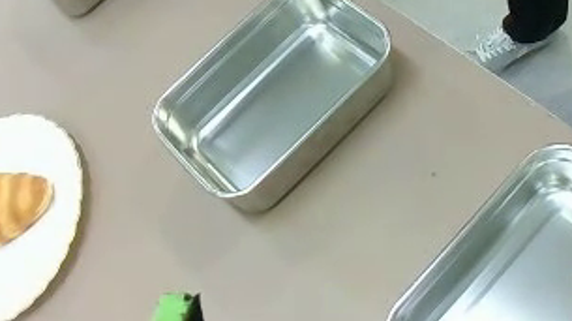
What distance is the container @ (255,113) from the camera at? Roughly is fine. 58cm.
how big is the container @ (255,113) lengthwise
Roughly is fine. 19cm.
